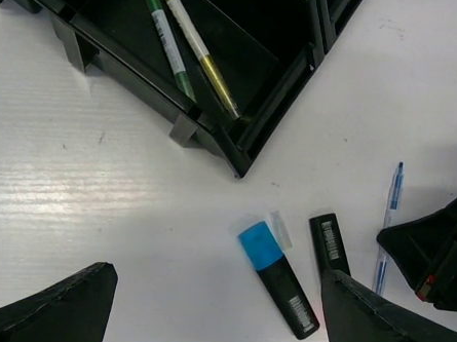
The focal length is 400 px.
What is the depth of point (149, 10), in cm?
30.8
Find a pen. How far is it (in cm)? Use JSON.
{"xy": [397, 182], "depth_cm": 37.0}
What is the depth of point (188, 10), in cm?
31.6
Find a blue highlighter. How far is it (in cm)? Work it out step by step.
Pixel: (271, 266)
Edge pixels: (250, 228), (310, 333)
Apparent span = √((310 − 250)² + (333 − 228)²) = 121 px
Actual span ≈ 10.4 cm
Distance from the camera = focal length × actual span / apparent span = 400 × 10.4 / 121 = 34.4 cm
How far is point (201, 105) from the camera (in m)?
0.320
